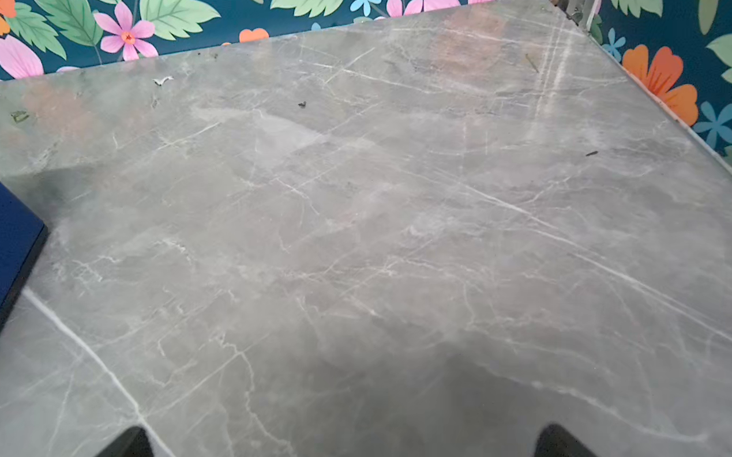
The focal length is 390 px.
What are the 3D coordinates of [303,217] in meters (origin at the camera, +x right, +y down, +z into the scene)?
(-0.040, -0.006, 0.238)

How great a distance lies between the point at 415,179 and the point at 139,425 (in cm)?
19.9

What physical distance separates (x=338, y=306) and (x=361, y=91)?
19.2 centimetres

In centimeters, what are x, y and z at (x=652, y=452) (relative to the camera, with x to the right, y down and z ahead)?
(10.8, 8.0, 16.4)

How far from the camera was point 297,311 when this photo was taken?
7.80 inches

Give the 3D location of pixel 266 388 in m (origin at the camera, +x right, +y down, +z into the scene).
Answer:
(-0.047, 0.069, 0.174)

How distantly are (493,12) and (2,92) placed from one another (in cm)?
50.9

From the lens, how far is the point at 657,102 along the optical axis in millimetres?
324

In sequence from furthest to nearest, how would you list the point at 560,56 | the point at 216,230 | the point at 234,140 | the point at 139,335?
the point at 560,56, the point at 234,140, the point at 216,230, the point at 139,335

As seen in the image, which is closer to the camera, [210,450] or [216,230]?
[210,450]

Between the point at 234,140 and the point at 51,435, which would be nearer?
the point at 51,435

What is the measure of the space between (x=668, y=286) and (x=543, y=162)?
0.094 meters

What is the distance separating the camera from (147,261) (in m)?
0.217

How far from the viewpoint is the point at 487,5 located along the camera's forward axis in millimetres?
421

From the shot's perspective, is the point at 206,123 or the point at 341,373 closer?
the point at 341,373

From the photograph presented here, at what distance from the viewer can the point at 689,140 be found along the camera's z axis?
0.292m

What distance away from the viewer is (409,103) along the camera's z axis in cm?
31.3

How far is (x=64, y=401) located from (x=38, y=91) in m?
0.336

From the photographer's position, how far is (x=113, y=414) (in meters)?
0.164

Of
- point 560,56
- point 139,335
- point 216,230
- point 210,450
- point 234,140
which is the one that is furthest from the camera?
point 560,56

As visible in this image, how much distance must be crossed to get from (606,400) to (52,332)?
0.268 meters

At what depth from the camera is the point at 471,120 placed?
0.978 ft

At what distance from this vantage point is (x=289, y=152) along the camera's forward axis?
27.8 cm
